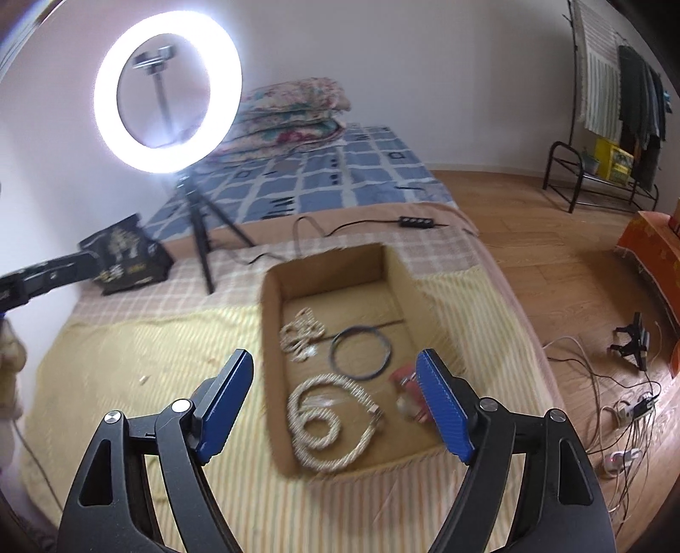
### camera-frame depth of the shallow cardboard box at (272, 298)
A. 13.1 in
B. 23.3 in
A.

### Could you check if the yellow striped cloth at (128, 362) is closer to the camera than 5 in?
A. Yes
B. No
B.

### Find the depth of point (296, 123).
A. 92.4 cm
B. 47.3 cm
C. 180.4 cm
A.

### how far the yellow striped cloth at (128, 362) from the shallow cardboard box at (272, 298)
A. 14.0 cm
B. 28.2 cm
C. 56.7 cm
B.

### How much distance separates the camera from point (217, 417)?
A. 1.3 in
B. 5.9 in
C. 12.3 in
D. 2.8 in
D.

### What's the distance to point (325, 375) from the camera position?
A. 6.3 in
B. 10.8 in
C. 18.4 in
B.

